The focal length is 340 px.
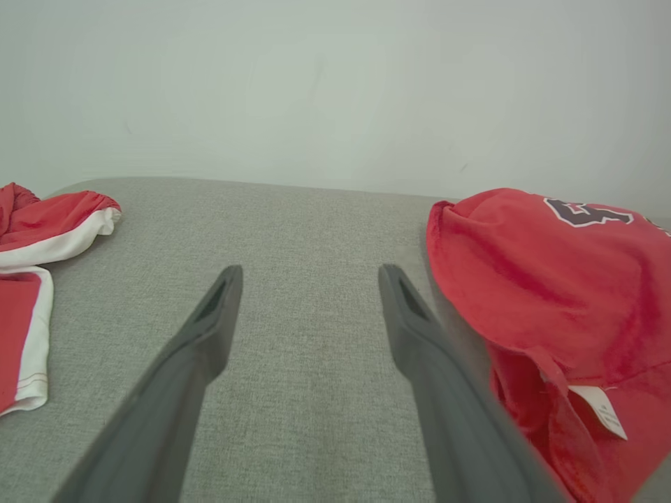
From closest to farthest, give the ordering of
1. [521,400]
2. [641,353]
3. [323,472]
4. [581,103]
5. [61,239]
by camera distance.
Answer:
[323,472] < [521,400] < [641,353] < [61,239] < [581,103]

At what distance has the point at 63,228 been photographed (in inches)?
10.17

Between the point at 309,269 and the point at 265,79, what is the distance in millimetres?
379

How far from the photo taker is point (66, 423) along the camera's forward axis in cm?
16.1

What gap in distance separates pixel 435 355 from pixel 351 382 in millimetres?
136

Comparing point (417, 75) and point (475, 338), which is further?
point (417, 75)

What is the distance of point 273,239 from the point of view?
31.1 cm

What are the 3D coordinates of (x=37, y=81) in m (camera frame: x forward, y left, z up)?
(0.492, 0.476, 0.275)

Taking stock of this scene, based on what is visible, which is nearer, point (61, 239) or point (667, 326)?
point (667, 326)

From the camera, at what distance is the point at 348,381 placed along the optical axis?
0.650ft

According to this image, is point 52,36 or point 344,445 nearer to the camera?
point 344,445

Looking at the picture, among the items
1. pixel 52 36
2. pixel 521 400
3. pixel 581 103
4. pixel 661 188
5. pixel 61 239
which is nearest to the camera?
pixel 521 400

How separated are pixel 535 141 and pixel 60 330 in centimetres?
68.3

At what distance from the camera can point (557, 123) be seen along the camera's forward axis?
1.881 ft

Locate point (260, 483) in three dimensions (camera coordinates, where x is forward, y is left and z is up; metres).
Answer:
(0.153, 0.036, -0.113)

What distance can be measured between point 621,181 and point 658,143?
78 millimetres

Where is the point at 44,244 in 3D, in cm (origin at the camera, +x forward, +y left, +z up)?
(23.9, 22.7, 0.6)

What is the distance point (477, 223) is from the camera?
0.290 metres

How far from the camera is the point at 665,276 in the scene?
0.237 meters

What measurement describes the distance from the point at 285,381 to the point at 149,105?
531mm

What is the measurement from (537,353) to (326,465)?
0.124 metres

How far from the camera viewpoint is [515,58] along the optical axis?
20.58 inches

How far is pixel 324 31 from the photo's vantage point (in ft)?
1.619
